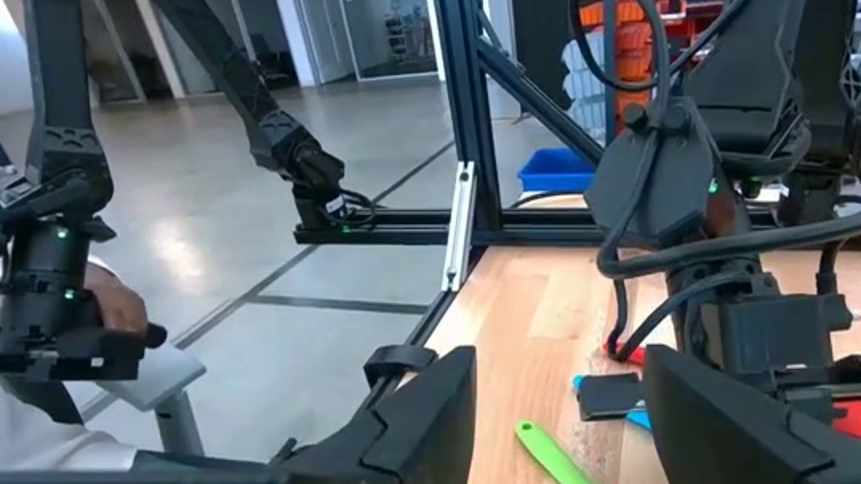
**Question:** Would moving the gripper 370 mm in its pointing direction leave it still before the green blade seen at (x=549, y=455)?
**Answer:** no

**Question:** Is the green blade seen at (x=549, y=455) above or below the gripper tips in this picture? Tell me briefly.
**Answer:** The green blade seen at (x=549, y=455) appears below the gripper tips in the picture.

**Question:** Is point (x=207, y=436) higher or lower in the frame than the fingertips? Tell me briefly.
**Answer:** In the frame, point (x=207, y=436) appears lower than the fingertips.

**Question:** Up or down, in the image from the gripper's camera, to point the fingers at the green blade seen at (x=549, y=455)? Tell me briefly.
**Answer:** Looks like down.

